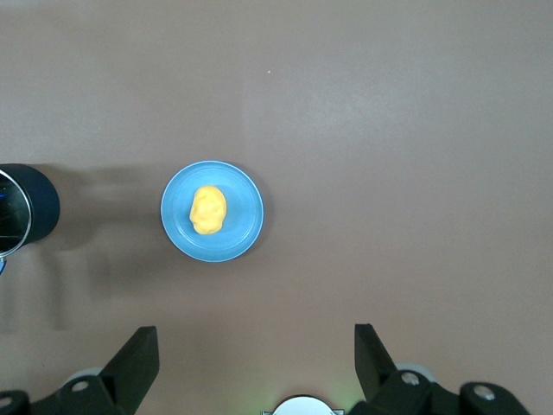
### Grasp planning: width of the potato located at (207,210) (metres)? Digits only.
0.063

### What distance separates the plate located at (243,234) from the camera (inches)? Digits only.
26.1

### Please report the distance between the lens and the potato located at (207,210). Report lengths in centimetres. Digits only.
60.6

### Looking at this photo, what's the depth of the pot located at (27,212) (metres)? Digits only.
0.630

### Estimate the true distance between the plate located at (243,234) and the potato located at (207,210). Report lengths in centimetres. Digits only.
9.5

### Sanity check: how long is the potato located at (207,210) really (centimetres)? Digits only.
9.2

